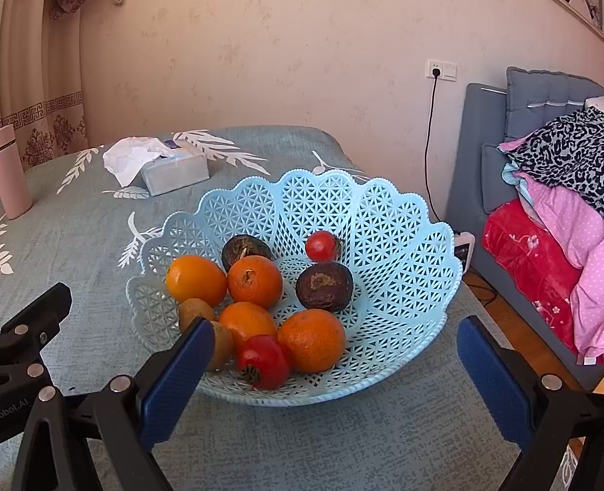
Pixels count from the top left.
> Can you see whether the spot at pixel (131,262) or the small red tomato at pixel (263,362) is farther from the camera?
spot at pixel (131,262)
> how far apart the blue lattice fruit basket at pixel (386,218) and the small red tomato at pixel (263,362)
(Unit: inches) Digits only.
6.1
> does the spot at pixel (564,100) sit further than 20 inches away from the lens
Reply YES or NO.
YES
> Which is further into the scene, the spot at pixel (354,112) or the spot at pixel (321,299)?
spot at pixel (354,112)
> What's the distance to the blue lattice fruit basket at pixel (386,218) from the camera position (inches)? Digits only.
9.4
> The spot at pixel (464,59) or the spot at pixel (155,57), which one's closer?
spot at pixel (155,57)
